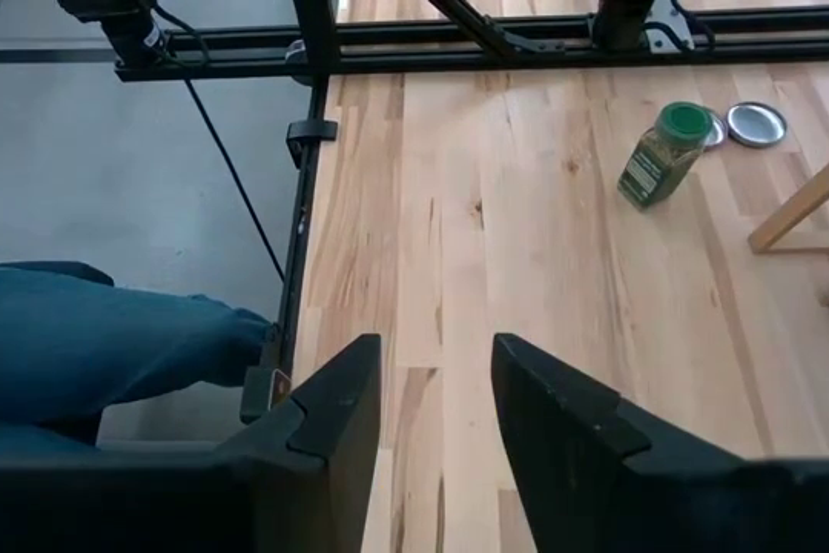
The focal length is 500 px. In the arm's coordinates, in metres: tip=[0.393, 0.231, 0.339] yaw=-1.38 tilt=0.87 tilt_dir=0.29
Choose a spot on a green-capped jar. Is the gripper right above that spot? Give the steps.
Green-capped jar: pixel (667, 152)
Where the gripper would land: (456, 498)
Error right in the image ≈ 0.206 m
Error up in the image ≈ 0.274 m
Image right, in the arm's axes = (cos(yaw), sin(yaw)) = (cos(-1.38), sin(-1.38)) = (0.190, -0.982)
Image up, in the arm's axes = (-sin(yaw), cos(yaw)) = (0.982, 0.190)
Move = error right · image right + error up · image up = 0.206 · (0.190, -0.982) + 0.274 · (0.982, 0.190) = (0.308, -0.150) m
Goal = tip + move = (0.393, 0.231) + (0.308, -0.150) = (0.701, 0.081) m
Length of the move = √(0.308² + (-0.150)²) = 0.343 m
Lined up (within 0.02 m)? 0.343 ≥ 0.02, so no
